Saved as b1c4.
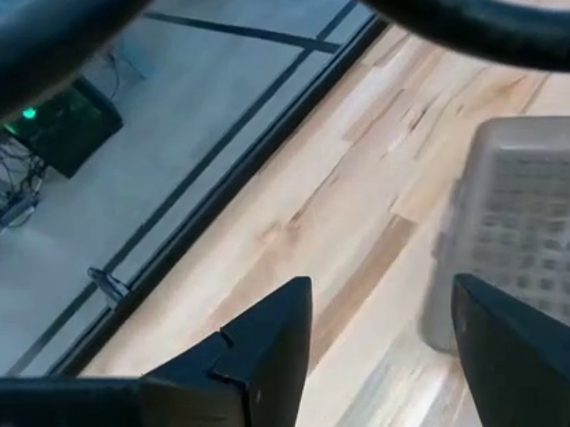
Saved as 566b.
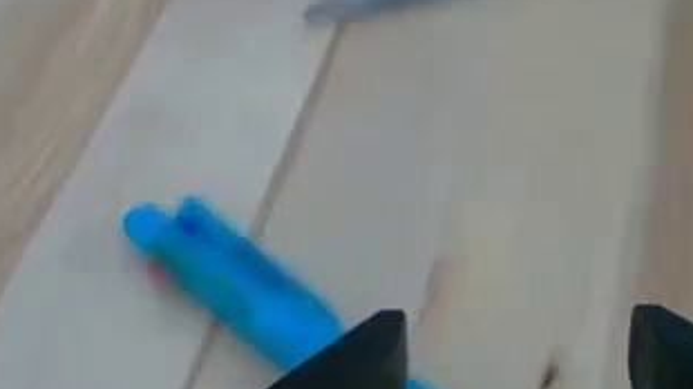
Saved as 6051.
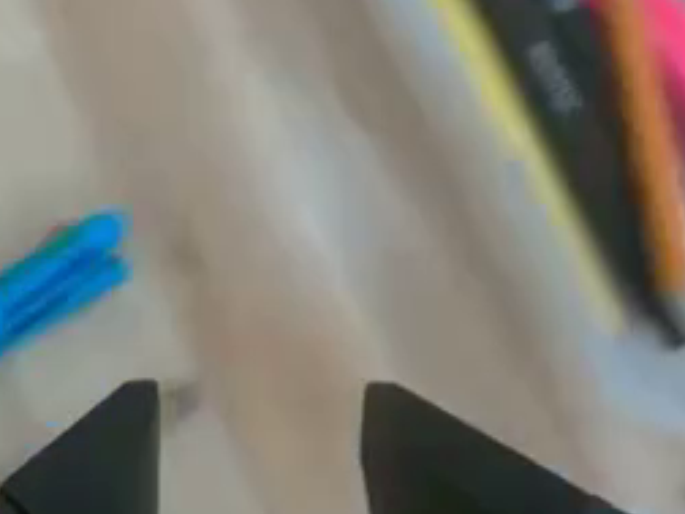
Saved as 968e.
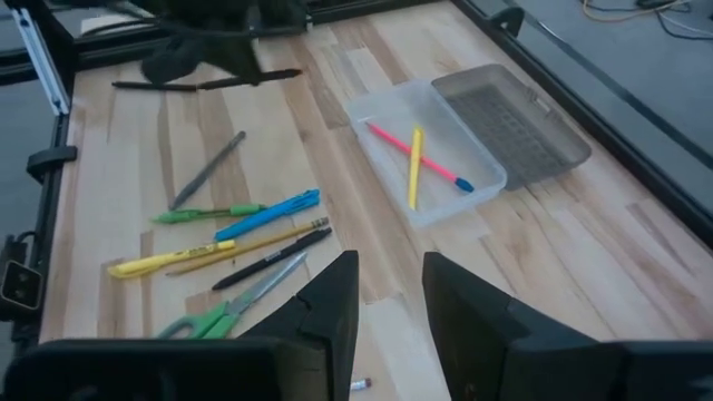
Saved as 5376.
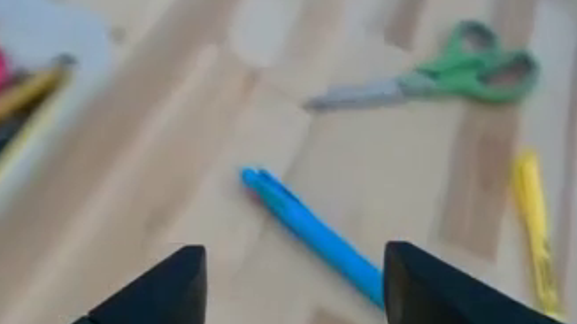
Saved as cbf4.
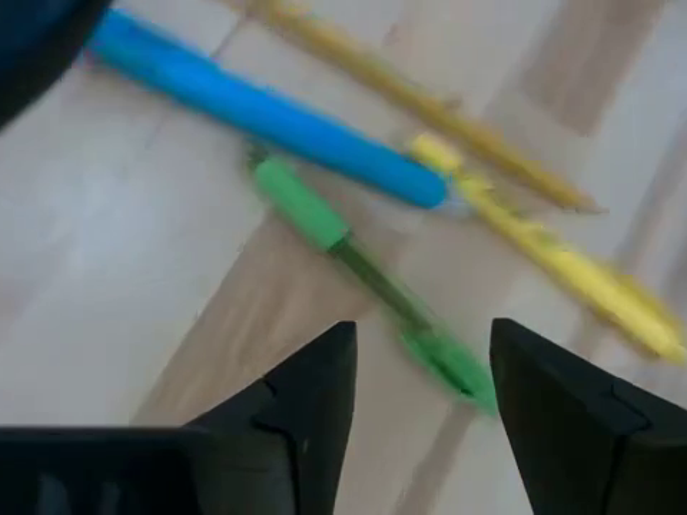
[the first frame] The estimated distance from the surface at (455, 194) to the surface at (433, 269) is 3.1 inches.
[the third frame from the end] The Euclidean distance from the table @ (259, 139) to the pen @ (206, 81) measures 6.9 inches.
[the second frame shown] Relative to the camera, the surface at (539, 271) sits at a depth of 6.9 inches.
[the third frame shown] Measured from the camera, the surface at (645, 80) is 8.8 inches away.
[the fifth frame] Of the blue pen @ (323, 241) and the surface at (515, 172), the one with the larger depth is the surface at (515, 172).
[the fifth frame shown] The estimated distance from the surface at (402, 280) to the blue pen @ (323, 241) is 8.8 inches.
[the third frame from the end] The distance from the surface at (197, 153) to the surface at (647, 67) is 105.6 inches.
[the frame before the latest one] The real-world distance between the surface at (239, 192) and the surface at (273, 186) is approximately 0.8 inches.
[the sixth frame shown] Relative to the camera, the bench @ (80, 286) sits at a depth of 5.8 inches.
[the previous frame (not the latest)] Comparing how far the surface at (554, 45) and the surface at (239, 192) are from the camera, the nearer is the surface at (239, 192).
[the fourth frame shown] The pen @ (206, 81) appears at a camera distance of 23.8 inches.
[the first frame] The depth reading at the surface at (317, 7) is 101.3 inches.
